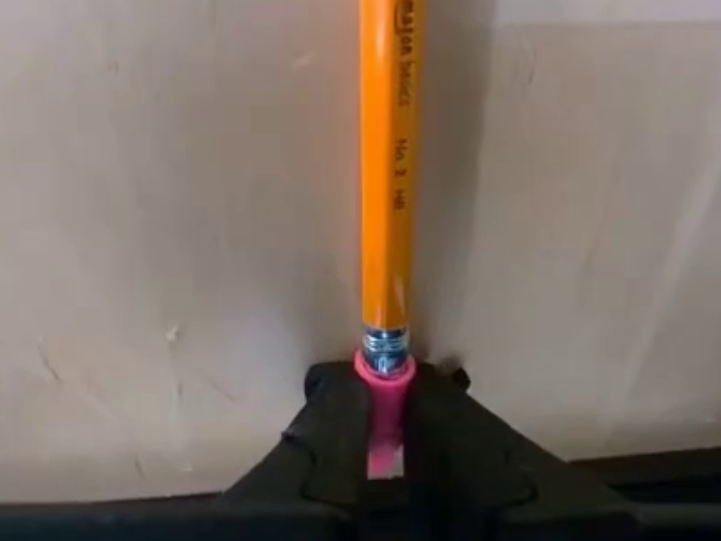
From the lens, the orange pencil @ 390,161 is about 8.1 centimeters away.
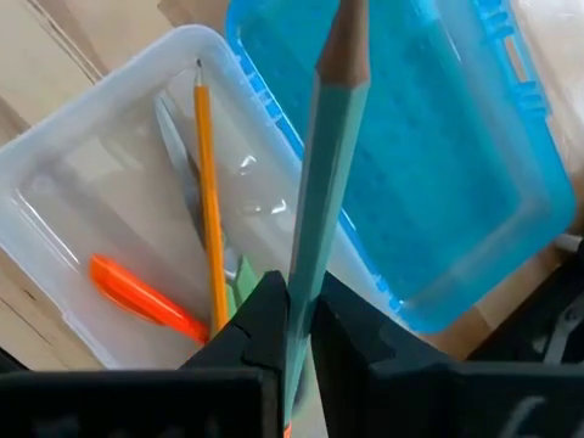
From the lens, the orange pencil @ 207,183 is about 20.5 centimeters away.
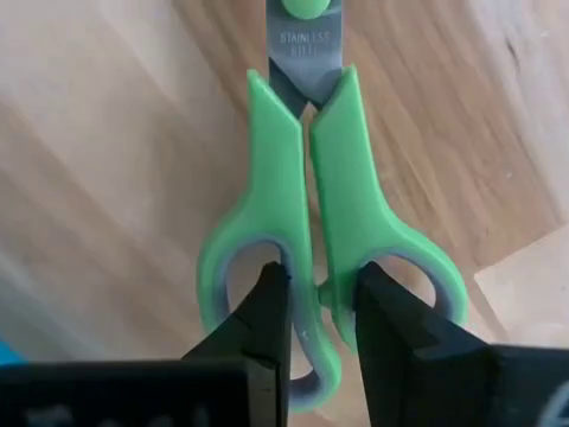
From the lens, the spot at 34,36 is about 9.4 centimeters away.
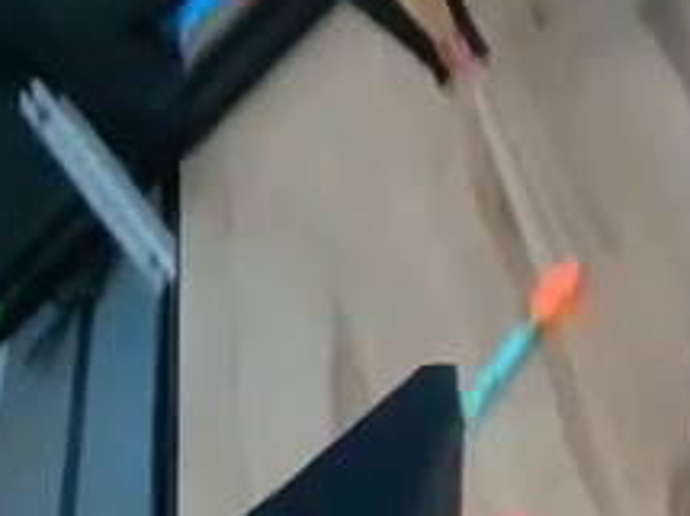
From the lens, the spot at 518,155 is about 45.3 centimeters away.
